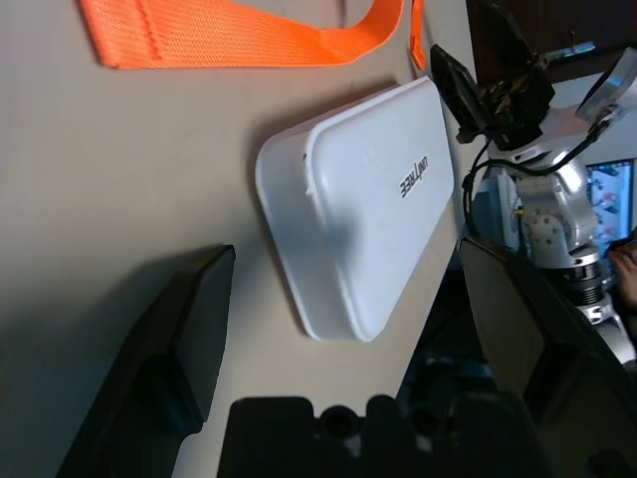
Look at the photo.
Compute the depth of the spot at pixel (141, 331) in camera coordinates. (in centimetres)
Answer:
8.1 centimetres.
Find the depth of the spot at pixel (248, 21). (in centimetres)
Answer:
14.2 centimetres.
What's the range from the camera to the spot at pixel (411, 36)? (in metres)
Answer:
0.336 metres.
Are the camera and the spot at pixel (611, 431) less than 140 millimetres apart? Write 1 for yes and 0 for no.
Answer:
1
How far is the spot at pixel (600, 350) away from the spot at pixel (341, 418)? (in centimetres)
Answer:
4.8 centimetres.
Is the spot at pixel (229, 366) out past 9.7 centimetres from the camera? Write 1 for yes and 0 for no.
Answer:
1
